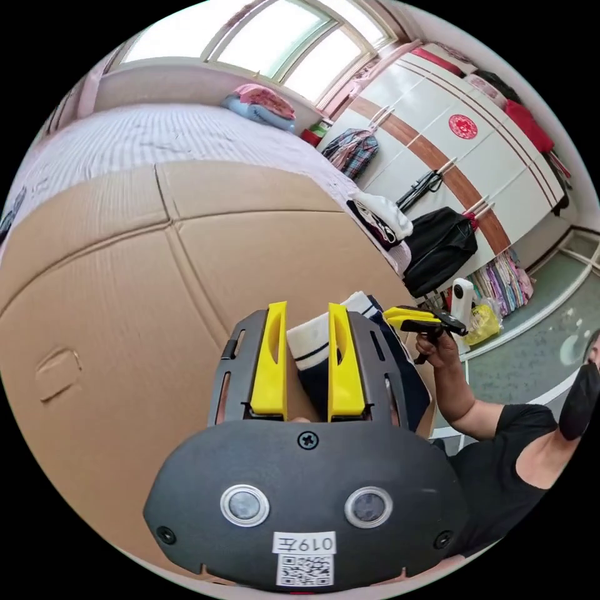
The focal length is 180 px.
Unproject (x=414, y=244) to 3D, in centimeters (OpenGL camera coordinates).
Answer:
(127.7, 68.6, -172.0)

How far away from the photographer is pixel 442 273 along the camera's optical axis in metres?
1.65

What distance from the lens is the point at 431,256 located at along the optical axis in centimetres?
162.8

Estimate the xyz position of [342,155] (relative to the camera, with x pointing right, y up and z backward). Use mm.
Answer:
(584, 2194, -2019)

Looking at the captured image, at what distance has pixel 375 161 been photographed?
6.536ft

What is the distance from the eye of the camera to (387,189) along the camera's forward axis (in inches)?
82.58

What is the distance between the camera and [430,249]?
1.64m

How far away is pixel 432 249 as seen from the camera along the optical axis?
1617 mm

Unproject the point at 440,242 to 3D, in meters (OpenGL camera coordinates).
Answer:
(1.556, 0.702, -1.548)

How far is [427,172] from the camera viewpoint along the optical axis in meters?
1.62

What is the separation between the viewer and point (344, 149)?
195.1 cm

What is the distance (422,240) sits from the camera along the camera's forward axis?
5.499 feet
